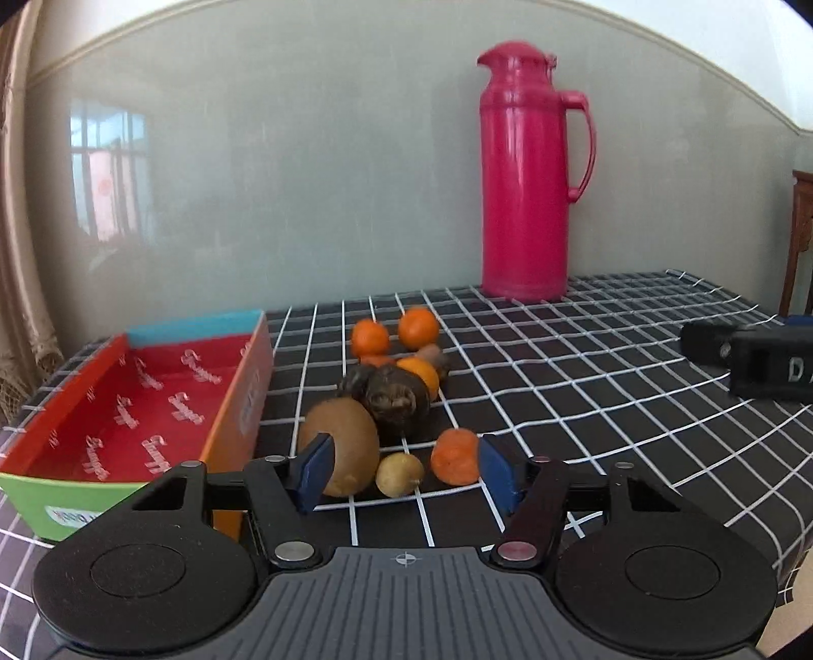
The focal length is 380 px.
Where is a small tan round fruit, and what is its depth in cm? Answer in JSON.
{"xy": [399, 475], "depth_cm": 20.3}
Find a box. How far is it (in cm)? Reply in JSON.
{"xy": [165, 395], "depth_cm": 31.9}
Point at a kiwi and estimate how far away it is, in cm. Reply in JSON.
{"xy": [343, 418], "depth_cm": 21.1}
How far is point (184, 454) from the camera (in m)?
0.24
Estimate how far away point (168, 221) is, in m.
0.49
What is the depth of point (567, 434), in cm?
25.2
